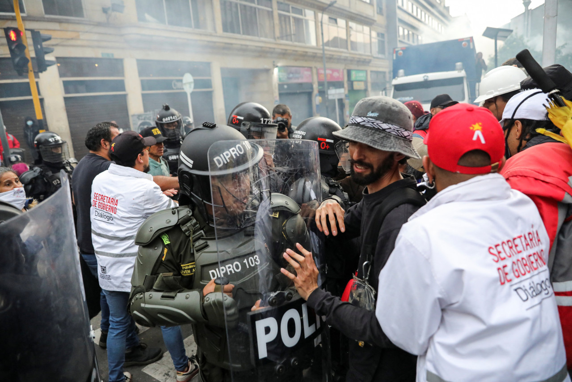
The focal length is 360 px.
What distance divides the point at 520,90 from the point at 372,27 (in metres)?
36.5

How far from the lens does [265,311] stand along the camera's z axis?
1397mm

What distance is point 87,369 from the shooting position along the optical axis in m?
1.20

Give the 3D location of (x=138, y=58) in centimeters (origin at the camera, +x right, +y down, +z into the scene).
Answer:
(-654, -586, 1611)

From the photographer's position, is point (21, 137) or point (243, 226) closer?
point (243, 226)

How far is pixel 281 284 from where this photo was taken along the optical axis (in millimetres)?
1508

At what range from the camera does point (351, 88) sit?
31.8m

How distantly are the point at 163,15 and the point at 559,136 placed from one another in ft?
61.8

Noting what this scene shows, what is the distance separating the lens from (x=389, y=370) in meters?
1.51

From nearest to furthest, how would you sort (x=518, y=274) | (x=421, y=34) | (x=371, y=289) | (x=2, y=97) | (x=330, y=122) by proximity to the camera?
(x=518, y=274)
(x=371, y=289)
(x=330, y=122)
(x=2, y=97)
(x=421, y=34)

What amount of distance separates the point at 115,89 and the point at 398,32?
33750 mm

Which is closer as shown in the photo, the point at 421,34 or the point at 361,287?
the point at 361,287

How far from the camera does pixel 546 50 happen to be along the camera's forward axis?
506cm

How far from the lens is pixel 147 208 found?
8.95 ft

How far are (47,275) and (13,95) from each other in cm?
1481

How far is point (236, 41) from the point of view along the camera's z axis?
2047cm

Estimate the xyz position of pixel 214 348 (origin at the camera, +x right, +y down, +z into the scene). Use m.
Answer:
(-0.35, 0.77, 1.78)

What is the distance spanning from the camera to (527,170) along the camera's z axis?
4.85 ft

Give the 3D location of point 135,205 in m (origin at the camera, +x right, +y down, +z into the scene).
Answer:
(-1.12, 0.11, 2.70)

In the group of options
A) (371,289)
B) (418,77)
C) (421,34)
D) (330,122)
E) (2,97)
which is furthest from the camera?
(421,34)

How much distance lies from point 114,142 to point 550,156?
9.43 feet

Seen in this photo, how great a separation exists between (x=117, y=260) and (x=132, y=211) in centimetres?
42
